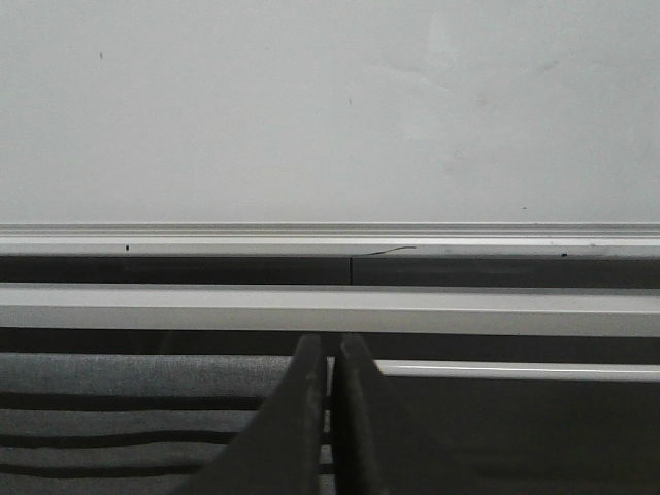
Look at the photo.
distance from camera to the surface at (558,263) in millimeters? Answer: Its depth is about 239mm.
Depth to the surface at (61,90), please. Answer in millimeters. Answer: It's roughly 208mm from the lens.
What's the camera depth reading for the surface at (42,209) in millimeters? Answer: About 244mm.
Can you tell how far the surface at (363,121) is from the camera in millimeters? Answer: Roughly 210mm from the viewpoint.
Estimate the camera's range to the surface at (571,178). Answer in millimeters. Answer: Roughly 222mm from the viewpoint.
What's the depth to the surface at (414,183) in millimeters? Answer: The camera is 226mm from the surface at (414,183).
